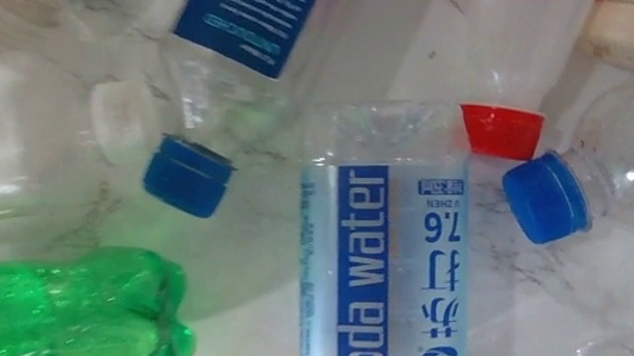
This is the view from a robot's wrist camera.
1. After turning this image a quarter turn counterclockwise, is the bottle near (386, 185) above or below the blue cap near (187, 175)?
Above
2. Would a gripper entering from the right border of the photo reach the blue cap near (187, 175) sooner than one entering from the left border?
No
